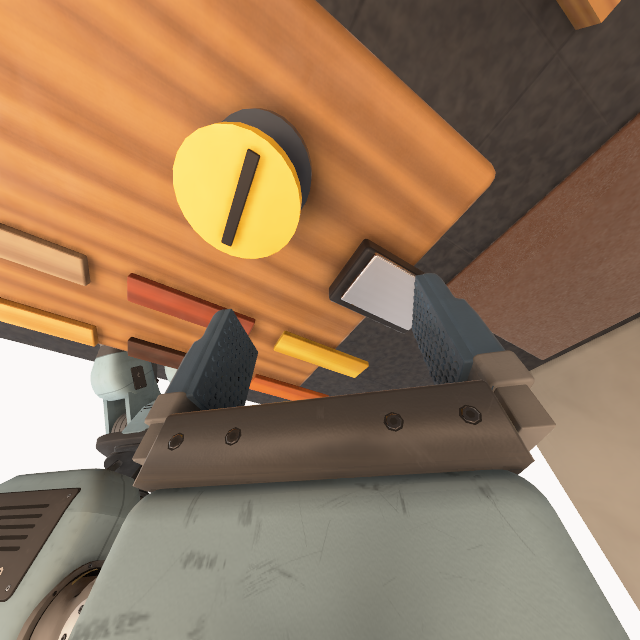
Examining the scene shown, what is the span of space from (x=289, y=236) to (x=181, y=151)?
8.2 cm

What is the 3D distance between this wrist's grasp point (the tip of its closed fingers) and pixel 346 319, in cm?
25.5

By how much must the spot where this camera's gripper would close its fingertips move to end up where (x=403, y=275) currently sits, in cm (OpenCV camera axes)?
(9.7, -5.3, 15.0)

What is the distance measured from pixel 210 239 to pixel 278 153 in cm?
8.1

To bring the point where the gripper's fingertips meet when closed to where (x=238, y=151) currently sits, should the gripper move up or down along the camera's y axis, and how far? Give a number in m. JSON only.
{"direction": "up", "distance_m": 0.103}

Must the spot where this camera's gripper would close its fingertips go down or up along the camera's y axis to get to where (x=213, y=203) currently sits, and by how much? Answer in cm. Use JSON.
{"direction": "up", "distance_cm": 8.1}

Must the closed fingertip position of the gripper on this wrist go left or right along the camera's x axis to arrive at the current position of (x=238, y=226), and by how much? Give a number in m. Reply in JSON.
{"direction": "left", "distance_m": 0.064}

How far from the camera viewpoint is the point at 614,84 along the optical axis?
0.791 metres

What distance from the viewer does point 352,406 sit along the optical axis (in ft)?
0.207

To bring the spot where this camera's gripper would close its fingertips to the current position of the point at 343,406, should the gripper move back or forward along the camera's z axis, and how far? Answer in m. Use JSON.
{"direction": "back", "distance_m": 0.068}

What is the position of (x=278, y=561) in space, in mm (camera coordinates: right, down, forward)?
(-8, 45, 44)

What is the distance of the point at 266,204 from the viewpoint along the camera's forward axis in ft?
0.539

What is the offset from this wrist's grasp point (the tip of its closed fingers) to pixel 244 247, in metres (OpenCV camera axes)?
(-0.063, -0.057, 0.055)

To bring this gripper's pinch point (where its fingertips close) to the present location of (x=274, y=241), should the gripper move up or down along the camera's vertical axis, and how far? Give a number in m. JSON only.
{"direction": "up", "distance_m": 0.061}

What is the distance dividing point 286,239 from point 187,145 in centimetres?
8.0

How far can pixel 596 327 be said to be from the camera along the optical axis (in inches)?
60.74

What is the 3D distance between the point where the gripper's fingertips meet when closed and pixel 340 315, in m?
0.248

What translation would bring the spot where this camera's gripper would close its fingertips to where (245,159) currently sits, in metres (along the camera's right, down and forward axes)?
(-0.049, -0.098, 0.013)

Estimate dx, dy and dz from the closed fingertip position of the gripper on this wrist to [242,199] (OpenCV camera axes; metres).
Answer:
(-0.056, -0.082, 0.028)

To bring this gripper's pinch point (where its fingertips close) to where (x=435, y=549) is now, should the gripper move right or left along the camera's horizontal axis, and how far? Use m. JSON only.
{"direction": "right", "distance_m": 0.017}
